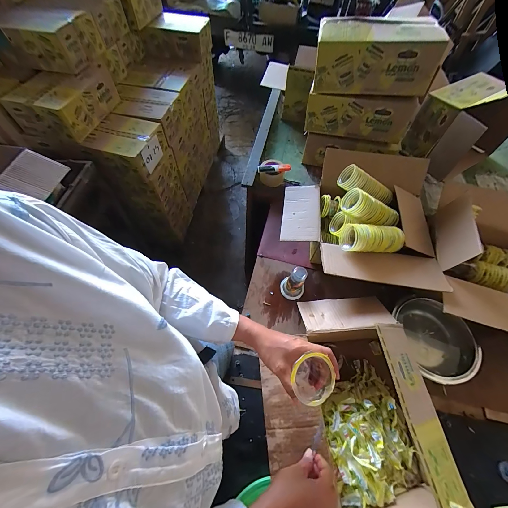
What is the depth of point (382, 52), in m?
0.661
